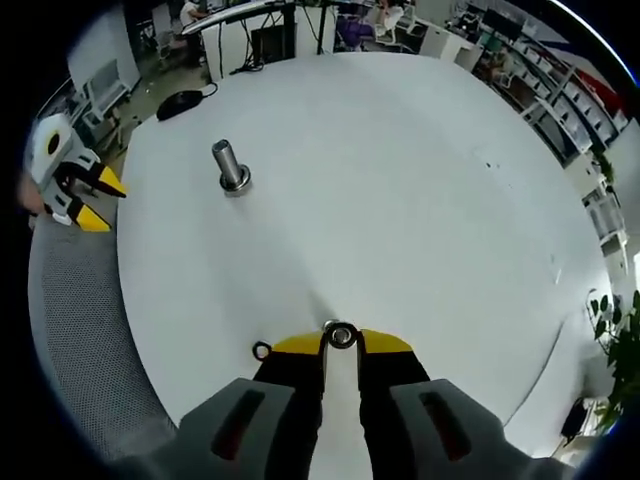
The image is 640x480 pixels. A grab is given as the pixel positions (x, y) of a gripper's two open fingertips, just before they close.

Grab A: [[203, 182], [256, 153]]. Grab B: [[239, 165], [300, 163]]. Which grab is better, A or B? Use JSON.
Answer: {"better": "A", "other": "finger_hits_object"}

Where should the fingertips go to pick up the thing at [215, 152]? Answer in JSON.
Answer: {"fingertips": [[201, 175], [259, 158]]}

